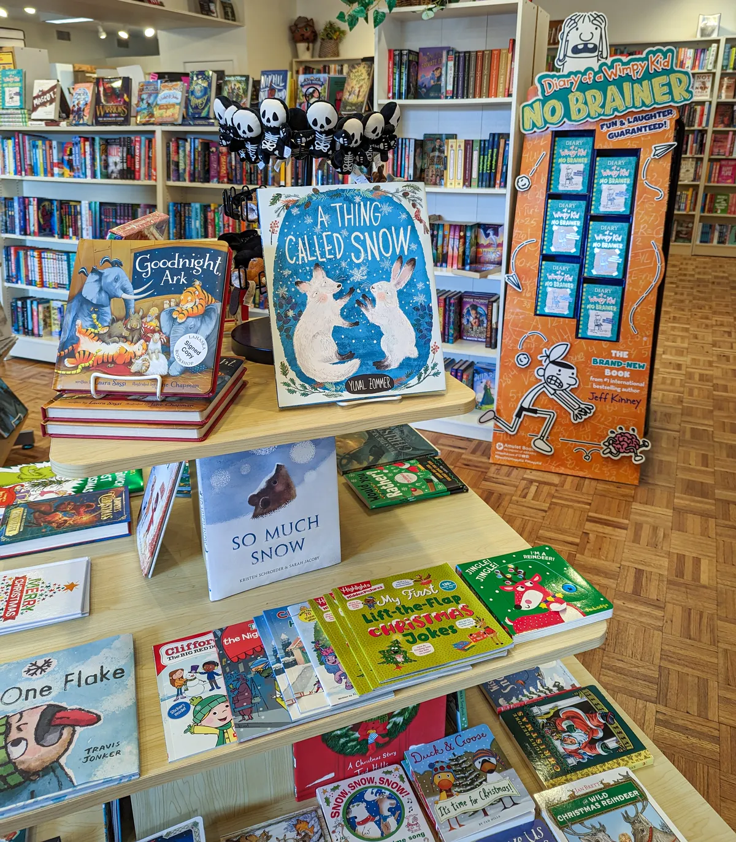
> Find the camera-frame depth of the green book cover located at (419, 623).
about 1.35 m
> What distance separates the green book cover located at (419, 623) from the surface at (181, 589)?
about 0.34 m
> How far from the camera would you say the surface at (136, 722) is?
about 1.22 m
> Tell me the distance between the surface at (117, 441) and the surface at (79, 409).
about 0.06 m
